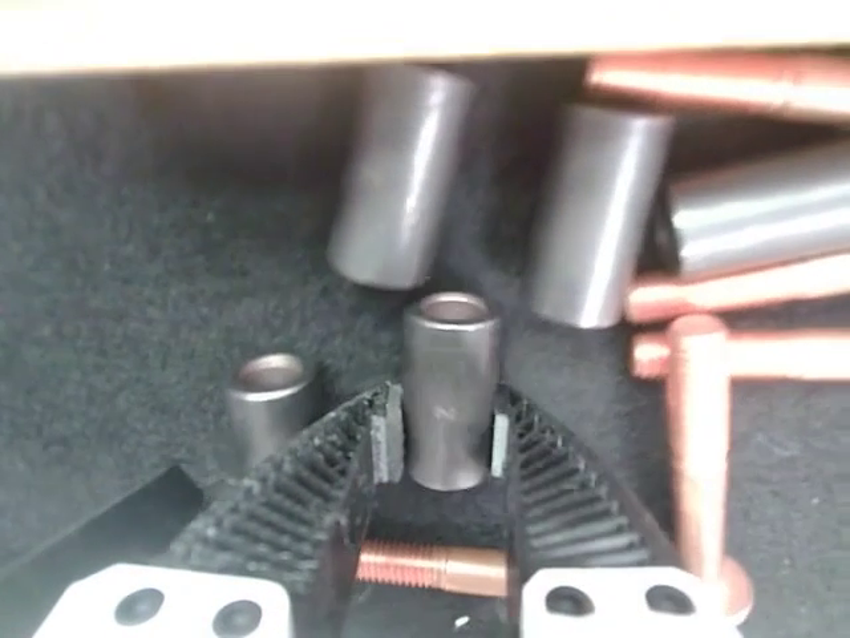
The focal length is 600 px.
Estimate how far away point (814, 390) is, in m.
0.132
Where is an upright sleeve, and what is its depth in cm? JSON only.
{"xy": [452, 359], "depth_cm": 11.0}
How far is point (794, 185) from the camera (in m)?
0.096
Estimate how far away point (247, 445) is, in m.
0.130
